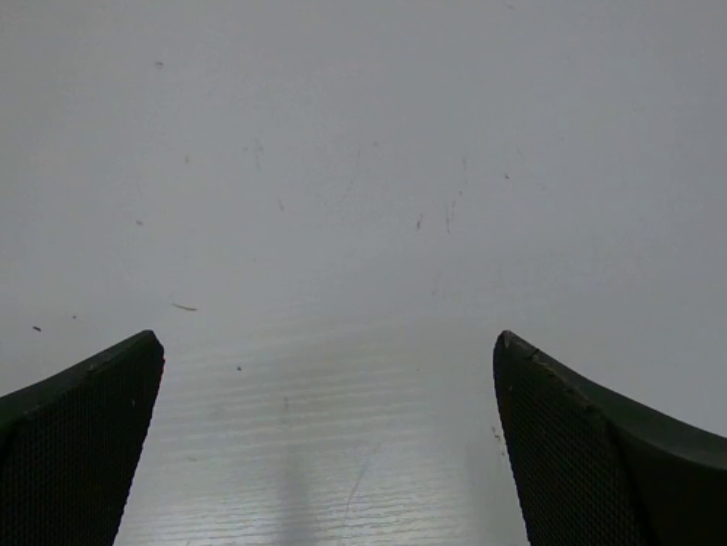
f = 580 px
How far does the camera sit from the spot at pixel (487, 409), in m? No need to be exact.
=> 0.22 m
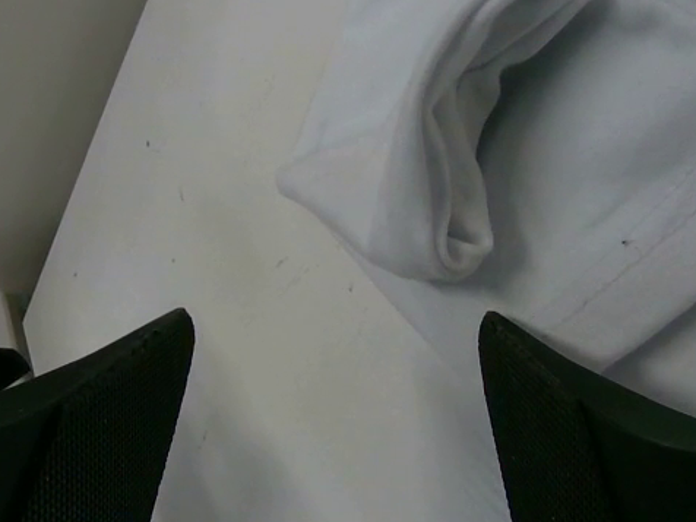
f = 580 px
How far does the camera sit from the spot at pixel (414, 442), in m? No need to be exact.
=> 0.20 m
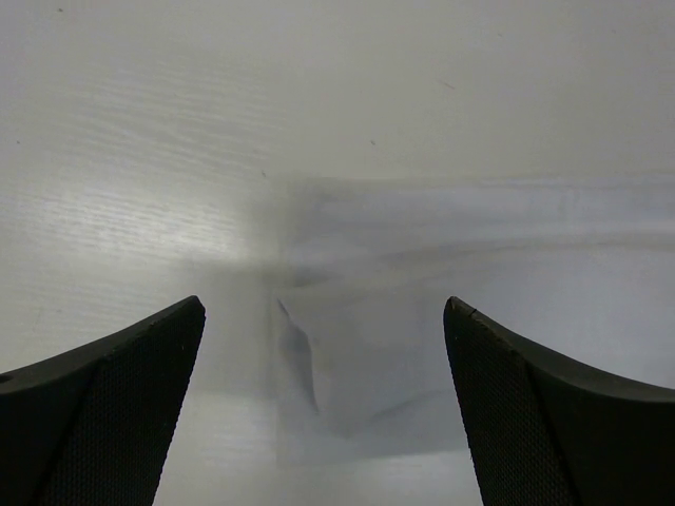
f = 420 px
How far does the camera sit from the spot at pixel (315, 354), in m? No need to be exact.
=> 0.24 m
